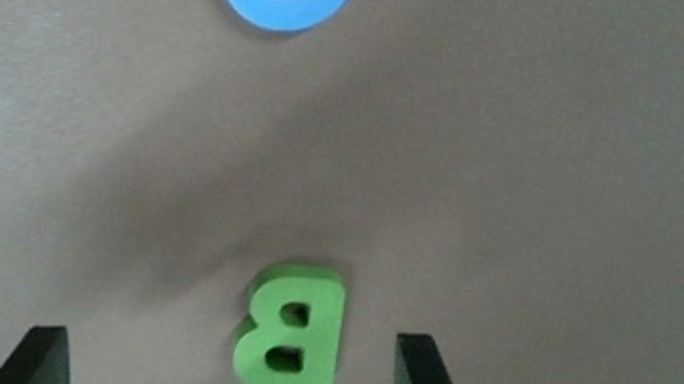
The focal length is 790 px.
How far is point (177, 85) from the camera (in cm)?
18.5
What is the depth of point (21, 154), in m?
0.19
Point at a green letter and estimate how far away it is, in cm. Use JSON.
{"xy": [284, 354], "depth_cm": 19.7}
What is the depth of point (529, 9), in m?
0.19
